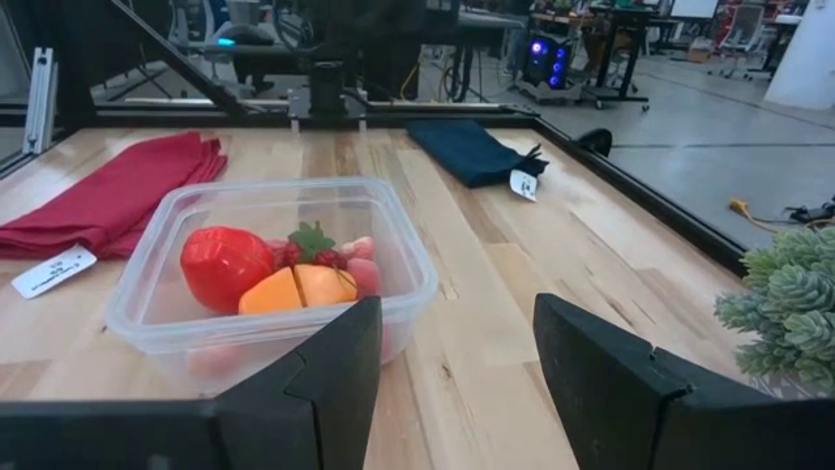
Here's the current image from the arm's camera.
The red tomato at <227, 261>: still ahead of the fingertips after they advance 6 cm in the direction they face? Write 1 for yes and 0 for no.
1
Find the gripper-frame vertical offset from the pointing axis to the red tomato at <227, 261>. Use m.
down: 0.06 m
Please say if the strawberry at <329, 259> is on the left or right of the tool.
left
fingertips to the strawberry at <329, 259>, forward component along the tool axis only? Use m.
about 0.19 m
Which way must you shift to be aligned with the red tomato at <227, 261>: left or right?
left
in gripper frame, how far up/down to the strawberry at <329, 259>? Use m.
down: 0.07 m
